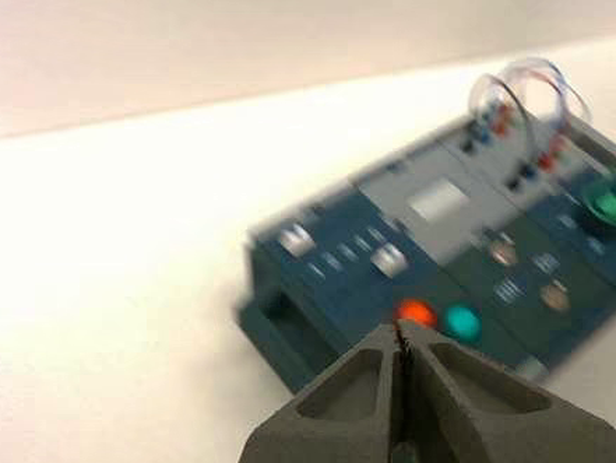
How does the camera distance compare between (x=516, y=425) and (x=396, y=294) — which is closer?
(x=516, y=425)

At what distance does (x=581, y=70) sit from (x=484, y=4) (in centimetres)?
16.4

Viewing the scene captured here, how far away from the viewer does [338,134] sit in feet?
2.20

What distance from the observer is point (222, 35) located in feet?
2.14

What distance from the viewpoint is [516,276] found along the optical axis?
44.3 cm

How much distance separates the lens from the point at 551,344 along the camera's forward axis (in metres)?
0.41

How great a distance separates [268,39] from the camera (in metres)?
0.67

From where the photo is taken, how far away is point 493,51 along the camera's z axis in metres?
0.80

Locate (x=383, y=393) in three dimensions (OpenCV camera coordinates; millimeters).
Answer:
(12, 26, 97)

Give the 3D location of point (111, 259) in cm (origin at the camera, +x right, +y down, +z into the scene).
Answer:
(-17.2, 2.5, 55.1)

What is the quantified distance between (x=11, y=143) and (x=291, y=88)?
30.2 centimetres

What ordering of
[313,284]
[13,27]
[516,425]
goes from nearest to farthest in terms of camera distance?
[516,425]
[313,284]
[13,27]

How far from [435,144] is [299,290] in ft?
0.65

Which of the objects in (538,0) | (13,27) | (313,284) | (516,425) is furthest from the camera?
(538,0)

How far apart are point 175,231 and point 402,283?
23.9 centimetres

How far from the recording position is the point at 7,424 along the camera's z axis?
453mm

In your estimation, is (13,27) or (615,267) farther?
(13,27)

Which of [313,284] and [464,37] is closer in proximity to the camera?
[313,284]

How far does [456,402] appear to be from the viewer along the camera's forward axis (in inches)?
3.51

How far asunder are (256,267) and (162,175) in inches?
8.13

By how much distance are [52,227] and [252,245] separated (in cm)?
22.6

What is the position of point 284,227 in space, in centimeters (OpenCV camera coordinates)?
(-1.6, -0.3, 45.8)

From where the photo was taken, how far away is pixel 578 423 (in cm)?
8.1
